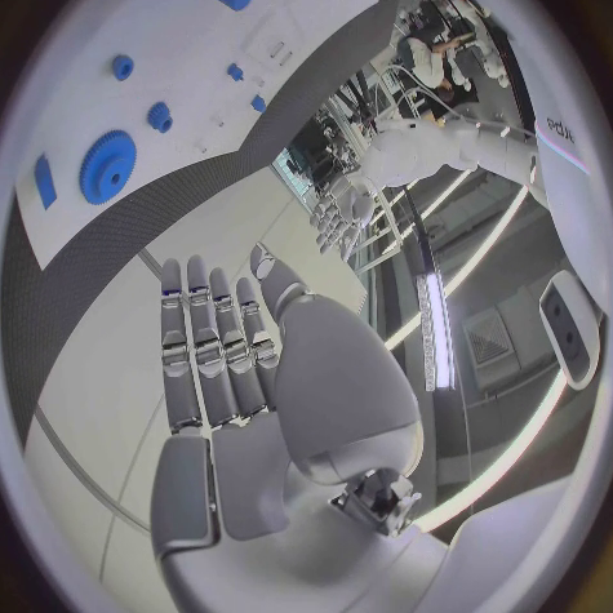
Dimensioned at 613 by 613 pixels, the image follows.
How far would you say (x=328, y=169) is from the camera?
1909 mm

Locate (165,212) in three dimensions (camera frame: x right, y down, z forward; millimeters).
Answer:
(-272, -148, 255)

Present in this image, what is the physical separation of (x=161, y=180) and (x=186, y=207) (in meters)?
0.16

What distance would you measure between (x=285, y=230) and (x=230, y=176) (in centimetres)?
102.9

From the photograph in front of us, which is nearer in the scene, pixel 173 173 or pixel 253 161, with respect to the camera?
pixel 173 173

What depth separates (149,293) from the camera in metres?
0.74

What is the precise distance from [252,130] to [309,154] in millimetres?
1761

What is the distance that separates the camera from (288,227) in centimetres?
144.8

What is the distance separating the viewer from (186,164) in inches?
8.28

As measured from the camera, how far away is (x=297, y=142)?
1661 millimetres

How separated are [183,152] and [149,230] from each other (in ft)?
0.47

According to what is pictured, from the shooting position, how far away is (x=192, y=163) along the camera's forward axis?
22.4 centimetres

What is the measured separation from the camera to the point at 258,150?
449 mm

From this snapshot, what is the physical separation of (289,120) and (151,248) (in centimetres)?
89.3

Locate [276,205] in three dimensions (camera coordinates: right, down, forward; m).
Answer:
(-0.251, -0.690, 1.391)

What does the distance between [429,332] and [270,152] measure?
32.20 inches

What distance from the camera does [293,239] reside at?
1.48 metres

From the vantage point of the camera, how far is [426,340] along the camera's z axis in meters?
0.57

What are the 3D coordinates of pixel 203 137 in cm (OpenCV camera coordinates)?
(-15.8, -21.0, 19.3)
